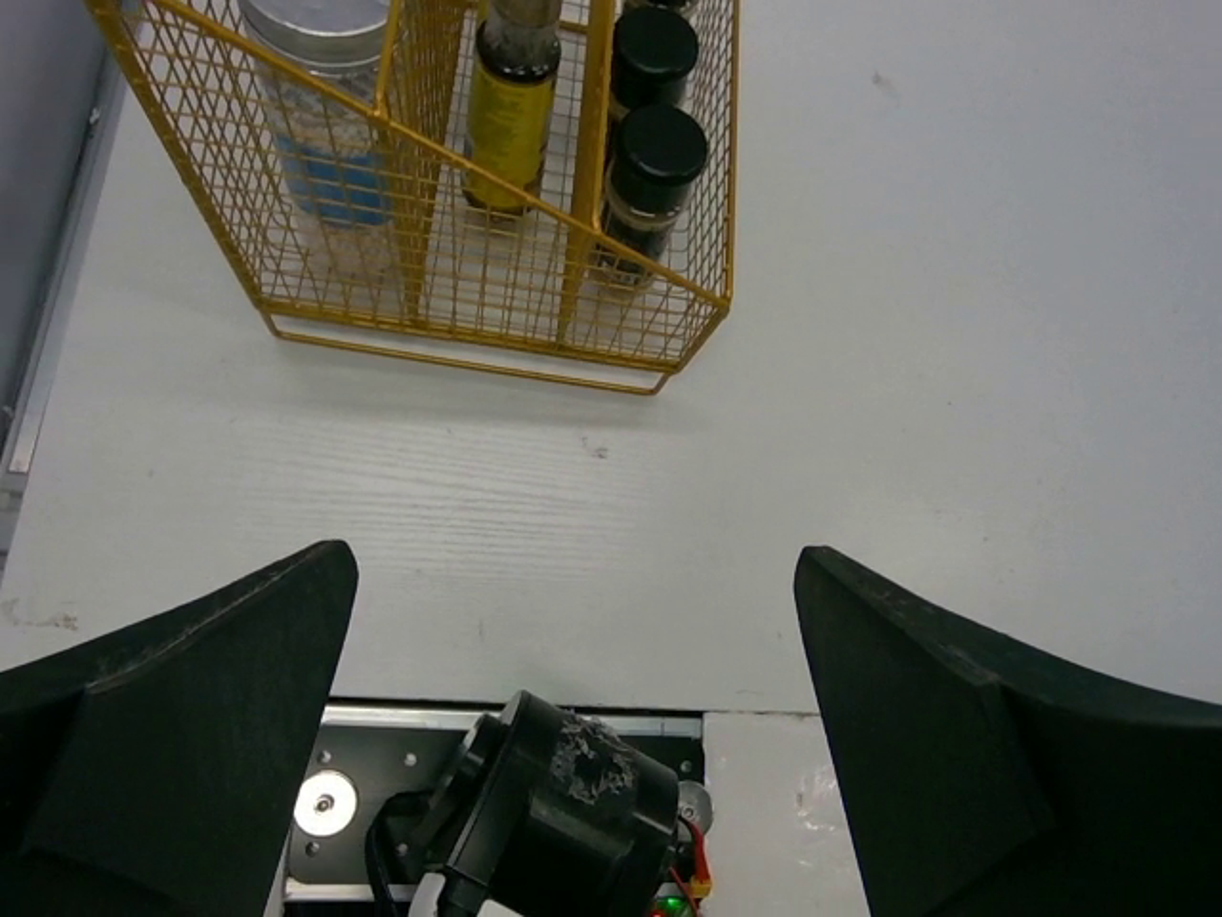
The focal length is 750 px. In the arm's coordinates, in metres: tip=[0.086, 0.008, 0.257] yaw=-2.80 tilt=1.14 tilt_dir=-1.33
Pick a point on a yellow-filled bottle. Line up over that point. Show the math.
Yellow-filled bottle: at (516, 39)
Spot straight below the gripper: (496, 621)
Offset right in the picture ≈ -0.011 m, ignoring height (the point only appears right of the landing spot because of the viewpoint)
Offset up in the picture ≈ 0.220 m
Picture right, in the arm's axes = (cos(yaw), sin(yaw)) = (cos(-2.80), sin(-2.80)) = (-0.942, -0.335)
Picture up, in the arm's axes = (-sin(yaw), cos(yaw)) = (0.335, -0.942)
Move = offset right × picture right + offset up × picture up = -0.011 × (-0.942, -0.335) + 0.220 × (0.335, -0.942) = (0.084, -0.204) m
Goal = tip + move = (0.086, 0.008) + (0.084, -0.204) = (0.170, -0.196) m
Distance to move = √(0.084² + (-0.204)²) = 0.221 m
Already lined up (within 0.02 m)? 0.221 ≥ 0.02, so no
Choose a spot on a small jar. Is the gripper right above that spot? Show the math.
Small jar: at (659, 161)
Spot straight below the gripper: (496, 621)
Offset right in the picture ≈ 0.052 m
Offset up in the picture ≈ 0.182 m
Picture right, in the arm's axes = (cos(yaw), sin(yaw)) = (cos(-2.80), sin(-2.80)) = (-0.942, -0.335)
Picture up, in the arm's axes = (-sin(yaw), cos(yaw)) = (0.335, -0.942)
Move = offset right × picture right + offset up × picture up = 0.052 × (-0.942, -0.335) + 0.182 × (0.335, -0.942) = (0.012, -0.189) m
Goal = tip + move = (0.086, 0.008) + (0.012, -0.189) = (0.098, -0.181) m
Distance to move = √(0.012² + (-0.189)²) = 0.189 m
Lined up (within 0.02 m)? 0.189 ≥ 0.02, so no
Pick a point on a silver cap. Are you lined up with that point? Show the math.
Silver cap: at (329, 33)
Spot straight below the gripper: (496, 621)
Offset right in the picture ≈ -0.074 m
Offset up in the picture ≈ 0.178 m
Picture right, in the arm's axes = (cos(yaw), sin(yaw)) = (cos(-2.80), sin(-2.80)) = (-0.942, -0.335)
Picture up, in the arm's axes = (-sin(yaw), cos(yaw)) = (0.335, -0.942)
Move = offset right × picture right + offset up × picture up = -0.074 × (-0.942, -0.335) + 0.178 × (0.335, -0.942) = (0.129, -0.143) m
Goal = tip + move = (0.086, 0.008) + (0.129, -0.143) = (0.215, -0.135) m
Distance to move = √(0.129² + (-0.143)²) = 0.193 m
Lined up (within 0.02 m)? 0.193 ≥ 0.02, so no
